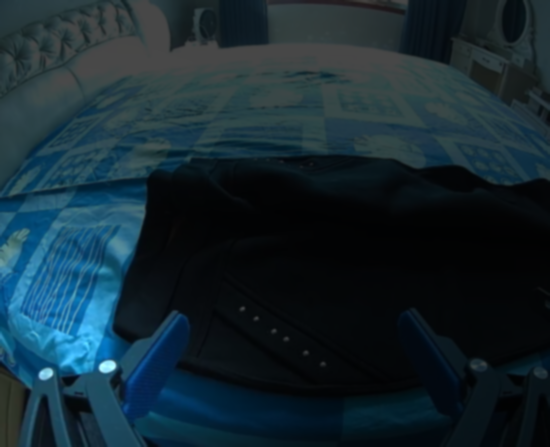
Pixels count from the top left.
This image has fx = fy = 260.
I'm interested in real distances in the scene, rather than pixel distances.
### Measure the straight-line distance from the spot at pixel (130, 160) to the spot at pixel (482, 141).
Straight line: 724 mm.

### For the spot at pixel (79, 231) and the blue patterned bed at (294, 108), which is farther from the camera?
The blue patterned bed at (294, 108), it's more distant.

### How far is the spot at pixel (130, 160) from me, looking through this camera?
Depth: 409 mm.

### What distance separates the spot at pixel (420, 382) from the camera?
Roughly 143 mm.

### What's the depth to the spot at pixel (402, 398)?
Roughly 140 mm from the viewpoint.

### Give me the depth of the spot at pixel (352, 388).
About 147 mm from the camera.

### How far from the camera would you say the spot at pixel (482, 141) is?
Close to 408 mm.

